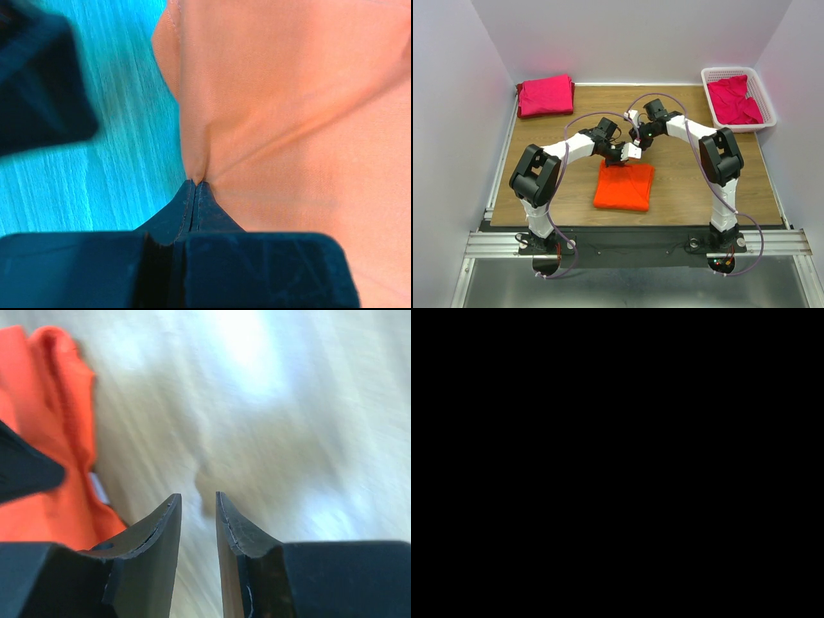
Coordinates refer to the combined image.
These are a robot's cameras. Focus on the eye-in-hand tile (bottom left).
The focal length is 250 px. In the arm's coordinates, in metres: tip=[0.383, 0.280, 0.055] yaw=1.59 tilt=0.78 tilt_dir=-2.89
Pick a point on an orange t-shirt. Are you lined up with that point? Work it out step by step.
Orange t-shirt: at (38, 438)
Spot straight below the gripper: (207, 489)
Error right in the picture ≈ -0.109 m
Error up in the picture ≈ 0.037 m
Picture right, in the arm's axes = (cos(yaw), sin(yaw)) = (cos(1.59), sin(1.59)) = (-0.019, 1.000)
Picture up, in the arm's axes = (-sin(yaw), cos(yaw)) = (-1.000, -0.019)
Move = error right × picture right + error up × picture up = -0.109 × (-0.019, 1.000) + 0.037 × (-1.000, -0.019) = (-0.035, -0.110) m
New position = tip + move = (0.383, 0.280) + (-0.035, -0.110) = (0.348, 0.170) m
Distance to move = √((-0.035)² + (-0.110)²) = 0.115 m
Lined up (within 0.02 m)? 0.115 ≥ 0.02, so no
